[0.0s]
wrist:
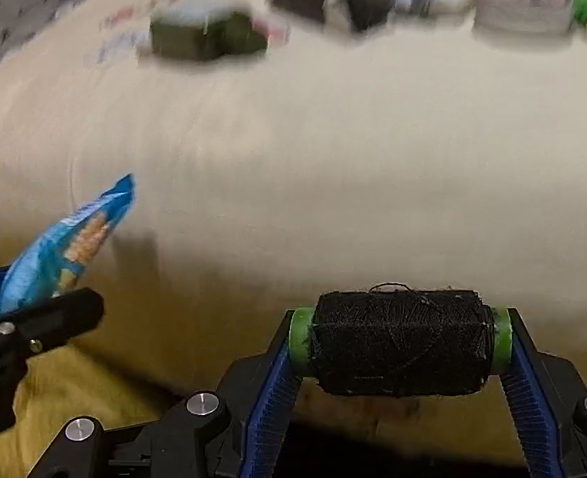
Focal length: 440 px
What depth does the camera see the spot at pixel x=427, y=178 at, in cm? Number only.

16.8

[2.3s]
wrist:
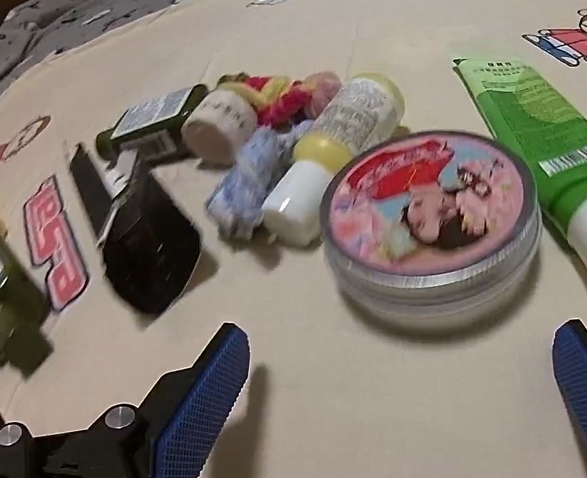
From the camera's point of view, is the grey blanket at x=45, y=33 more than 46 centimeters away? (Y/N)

Y

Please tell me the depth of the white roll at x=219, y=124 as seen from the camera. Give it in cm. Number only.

20.7

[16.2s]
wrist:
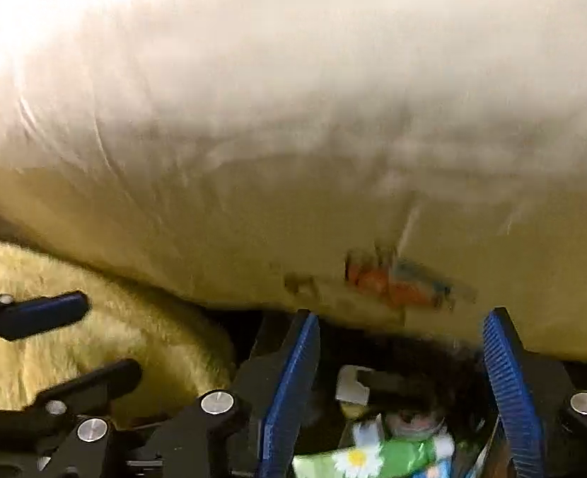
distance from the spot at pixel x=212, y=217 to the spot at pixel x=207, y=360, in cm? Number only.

28.8

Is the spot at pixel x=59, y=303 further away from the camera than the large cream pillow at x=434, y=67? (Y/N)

Y

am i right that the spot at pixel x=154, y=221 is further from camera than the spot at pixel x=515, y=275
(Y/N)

Y

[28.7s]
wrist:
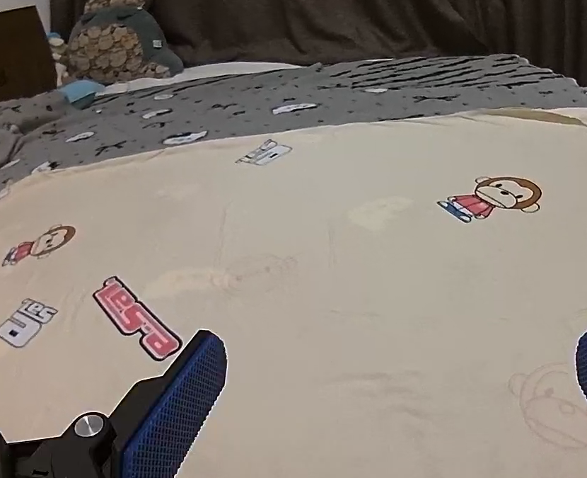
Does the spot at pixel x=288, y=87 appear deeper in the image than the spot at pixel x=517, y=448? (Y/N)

Y

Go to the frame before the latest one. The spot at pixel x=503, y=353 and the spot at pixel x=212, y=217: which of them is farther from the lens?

spot at pixel x=212, y=217

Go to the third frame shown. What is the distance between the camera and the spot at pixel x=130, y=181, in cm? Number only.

19.1

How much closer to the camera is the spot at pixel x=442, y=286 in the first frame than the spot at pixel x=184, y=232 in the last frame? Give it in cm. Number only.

32.0

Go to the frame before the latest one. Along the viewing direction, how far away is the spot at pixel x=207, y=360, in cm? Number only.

43.9

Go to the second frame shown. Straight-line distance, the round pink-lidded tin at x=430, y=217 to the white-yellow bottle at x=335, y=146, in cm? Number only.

6.1

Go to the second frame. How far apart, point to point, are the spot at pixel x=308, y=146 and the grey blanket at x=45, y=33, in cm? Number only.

115.5

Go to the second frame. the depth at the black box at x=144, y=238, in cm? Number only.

16.2

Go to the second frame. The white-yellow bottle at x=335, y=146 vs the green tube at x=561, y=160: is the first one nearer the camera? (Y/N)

N

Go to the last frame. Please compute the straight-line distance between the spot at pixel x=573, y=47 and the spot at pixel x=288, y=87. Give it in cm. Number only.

124.6

